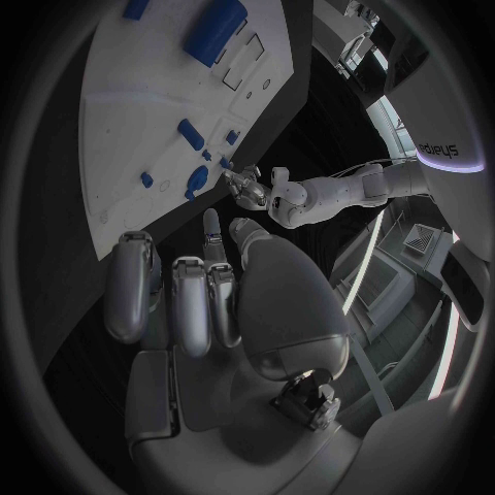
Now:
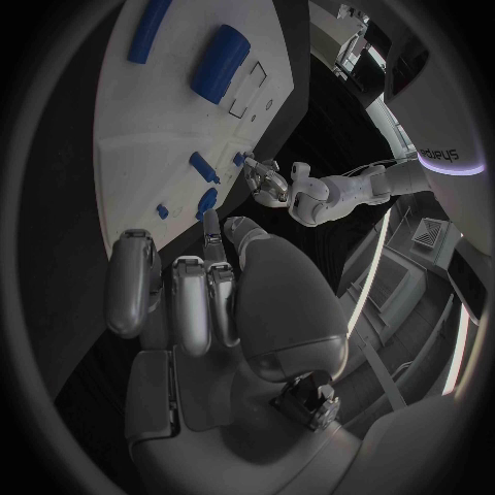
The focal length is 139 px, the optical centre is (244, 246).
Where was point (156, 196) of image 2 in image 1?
[141, 163]
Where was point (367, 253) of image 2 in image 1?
[358, 252]
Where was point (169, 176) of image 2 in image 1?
[156, 142]
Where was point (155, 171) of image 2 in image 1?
[140, 134]
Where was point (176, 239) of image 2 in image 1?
[164, 218]
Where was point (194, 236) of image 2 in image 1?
[183, 218]
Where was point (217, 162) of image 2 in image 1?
[208, 137]
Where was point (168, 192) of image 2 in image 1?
[154, 160]
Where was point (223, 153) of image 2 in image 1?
[215, 128]
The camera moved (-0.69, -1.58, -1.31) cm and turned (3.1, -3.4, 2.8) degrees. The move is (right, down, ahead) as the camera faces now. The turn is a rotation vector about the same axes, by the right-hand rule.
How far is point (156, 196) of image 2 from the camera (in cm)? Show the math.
Match in image 1: (141, 163)
Lens distortion: too large to triangulate
Depth by eye ≈ 14.9 cm
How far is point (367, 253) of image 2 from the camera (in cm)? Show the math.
Match in image 1: (358, 252)
Lens distortion: too large to triangulate
Depth by eye ≈ 241.8 cm
